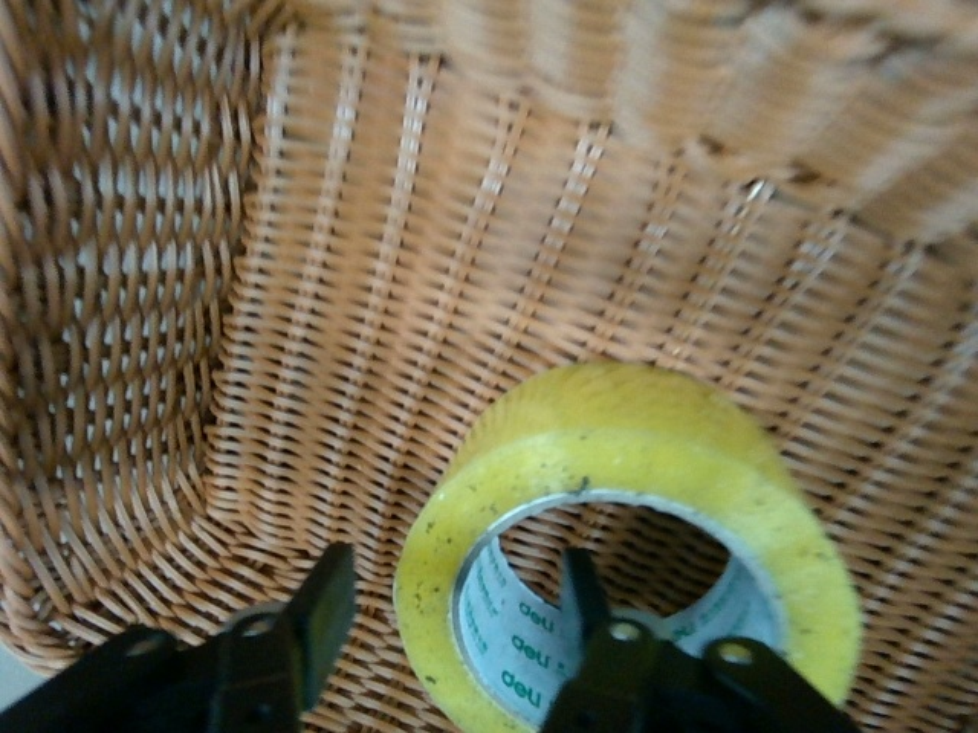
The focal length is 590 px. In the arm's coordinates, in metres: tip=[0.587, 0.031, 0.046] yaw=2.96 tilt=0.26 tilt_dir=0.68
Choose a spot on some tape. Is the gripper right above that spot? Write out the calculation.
Tape: pixel (633, 434)
Spot straight below the gripper: (456, 596)
Error right in the picture ≈ 0.045 m
Error up in the picture ≈ 0.055 m
Picture right, in the arm's axes = (cos(yaw), sin(yaw)) = (cos(2.96), sin(2.96)) = (-0.984, 0.181)
Picture up, in the arm's axes = (-sin(yaw), cos(yaw)) = (-0.181, -0.984)
Move = error right * picture right + error up * picture up = 0.045 * (-0.984, 0.181) + 0.055 * (-0.181, -0.984) = (-0.054, -0.046) m
New position = tip + move = (0.587, 0.031) + (-0.054, -0.046) = (0.533, -0.015) m
Length of the move = sqrt((-0.054)^2 + (-0.046)^2) = 0.071 m
Lined up (within 0.02 m)? 0.071 >= 0.02, so no
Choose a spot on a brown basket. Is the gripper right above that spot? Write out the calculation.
Brown basket: pixel (303, 225)
Spot straight below the gripper: (456, 596)
Error right in the picture ≈ -0.052 m
Error up in the picture ≈ 0.099 m
Picture right, in the arm's axes = (cos(yaw), sin(yaw)) = (cos(2.96), sin(2.96)) = (-0.984, 0.181)
Picture up, in the arm's axes = (-sin(yaw), cos(yaw)) = (-0.181, -0.984)
Move = error right * picture right + error up * picture up = -0.052 * (-0.984, 0.181) + 0.099 * (-0.181, -0.984) = (0.033, -0.107) m
New position = tip + move = (0.587, 0.031) + (0.033, -0.107) = (0.620, -0.076) m
Length of the move = sqrt(0.033^2 + (-0.107)^2) = 0.112 m
Lined up (within 0.02 m)? 0.112 >= 0.02, so no
